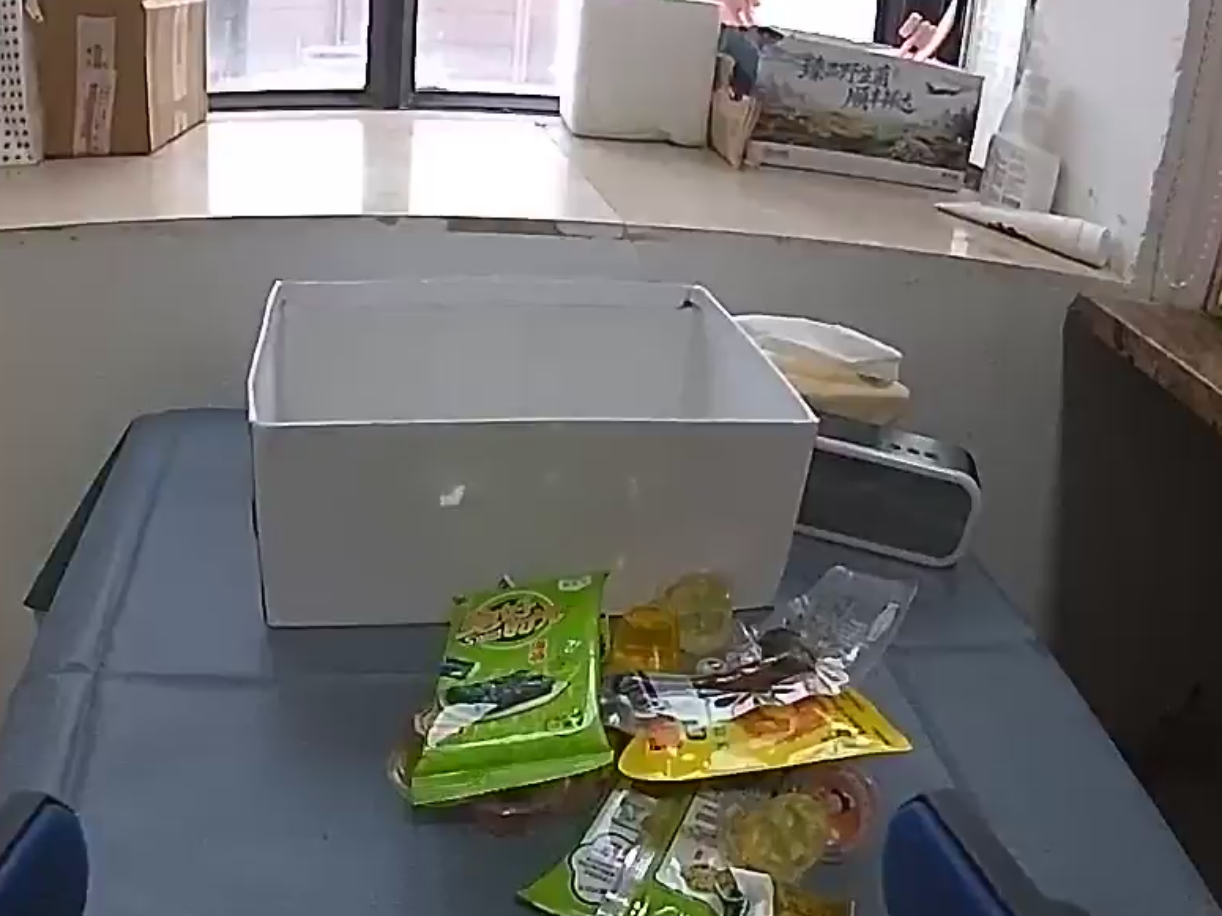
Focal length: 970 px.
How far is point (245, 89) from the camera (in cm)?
115.4
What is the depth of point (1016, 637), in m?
0.518
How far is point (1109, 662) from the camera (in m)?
1.080
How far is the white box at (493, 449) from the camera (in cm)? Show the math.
Actual size: about 27.5 cm
Endpoints: (254, 454), (810, 443)
Apparent size = sqrt((810 - 254)^2 + (454 - 443)^2) = 556 px
Distance from the camera = focal length * actual size / apparent size = 970 * 27.5 / 556 = 48.0 cm
